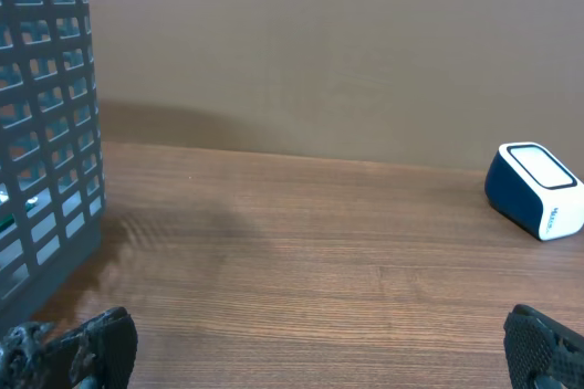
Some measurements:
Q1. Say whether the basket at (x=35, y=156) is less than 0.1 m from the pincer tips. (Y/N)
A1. N

